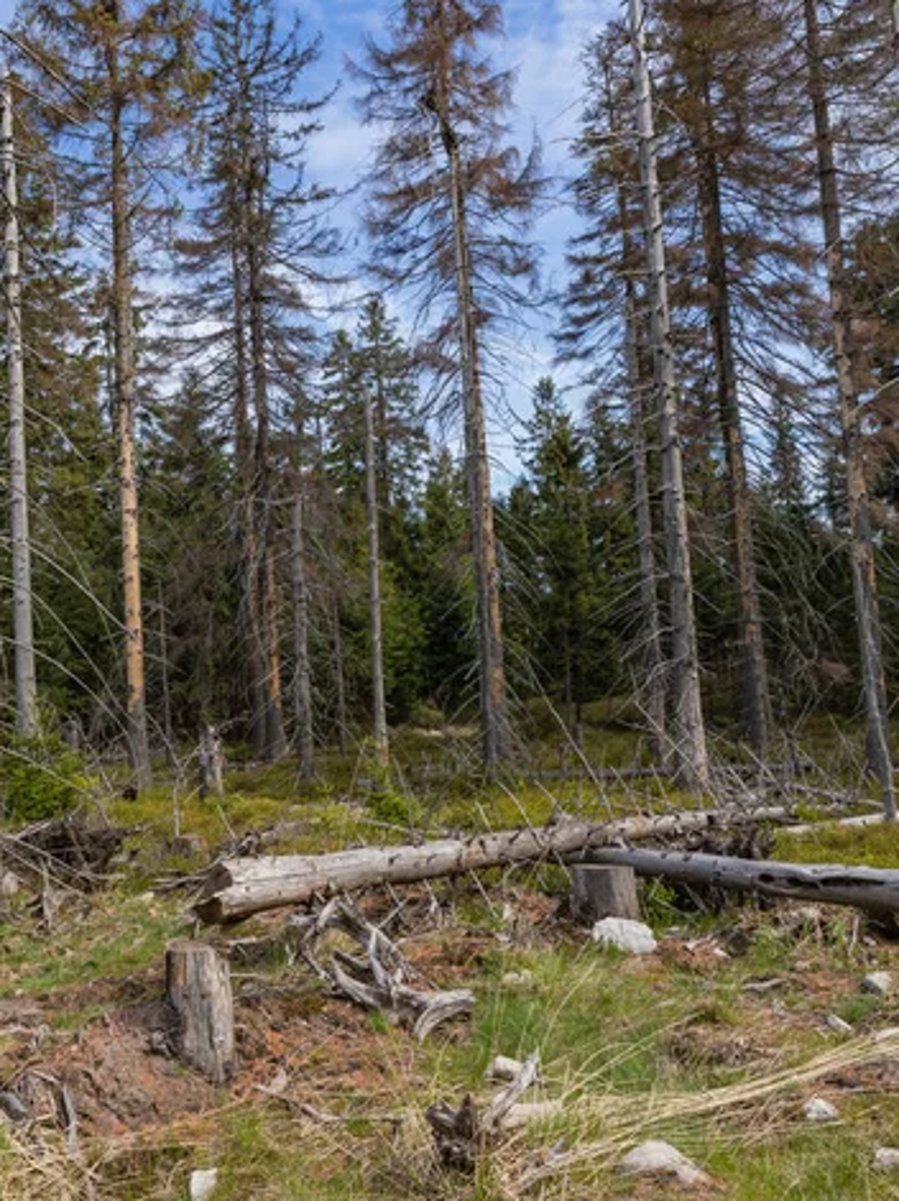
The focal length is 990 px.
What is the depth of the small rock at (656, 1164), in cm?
323.8
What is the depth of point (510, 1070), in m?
4.051
